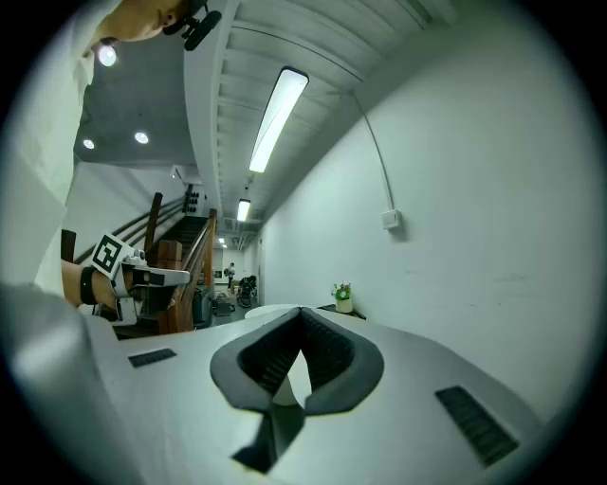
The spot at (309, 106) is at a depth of 1097 mm.
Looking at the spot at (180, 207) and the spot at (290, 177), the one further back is the spot at (180, 207).
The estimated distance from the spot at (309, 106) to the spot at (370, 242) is 1392 mm.
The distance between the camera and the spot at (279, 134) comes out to 1071 mm.
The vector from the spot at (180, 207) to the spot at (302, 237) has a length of 4345 mm.
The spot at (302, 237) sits 1633 mm from the camera.
